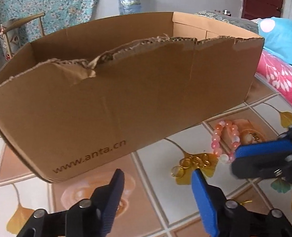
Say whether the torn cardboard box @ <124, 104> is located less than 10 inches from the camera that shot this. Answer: yes
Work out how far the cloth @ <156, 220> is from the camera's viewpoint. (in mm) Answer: The cloth @ <156, 220> sits about 112 millimeters away.
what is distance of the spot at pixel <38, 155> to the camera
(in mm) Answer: Depth: 108 millimeters.
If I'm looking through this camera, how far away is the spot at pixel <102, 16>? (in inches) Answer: Close to 59.5 inches.
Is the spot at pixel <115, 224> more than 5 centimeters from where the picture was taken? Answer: yes
